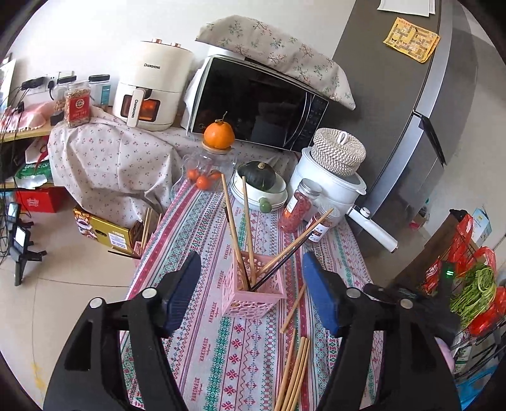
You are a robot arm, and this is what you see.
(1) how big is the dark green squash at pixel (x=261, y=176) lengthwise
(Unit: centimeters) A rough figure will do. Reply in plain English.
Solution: At its longest, the dark green squash at pixel (x=261, y=176) measures roughly 11 centimeters.
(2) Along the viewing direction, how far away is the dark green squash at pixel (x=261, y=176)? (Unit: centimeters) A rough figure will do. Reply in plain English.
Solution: Relative to the camera, the dark green squash at pixel (x=261, y=176) sits at a depth of 53 centimeters.
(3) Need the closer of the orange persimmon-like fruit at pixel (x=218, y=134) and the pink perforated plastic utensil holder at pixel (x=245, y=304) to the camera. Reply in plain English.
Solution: Weighing the orange persimmon-like fruit at pixel (x=218, y=134) against the pink perforated plastic utensil holder at pixel (x=245, y=304) for camera distance, the nearer is the pink perforated plastic utensil holder.
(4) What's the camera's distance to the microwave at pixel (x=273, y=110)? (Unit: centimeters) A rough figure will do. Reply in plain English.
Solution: From the lens, the microwave at pixel (x=273, y=110) is about 59 centimeters away.
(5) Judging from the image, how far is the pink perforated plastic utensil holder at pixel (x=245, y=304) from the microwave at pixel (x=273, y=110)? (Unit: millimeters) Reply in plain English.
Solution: The distance of the pink perforated plastic utensil holder at pixel (x=245, y=304) from the microwave at pixel (x=273, y=110) is about 574 millimeters.
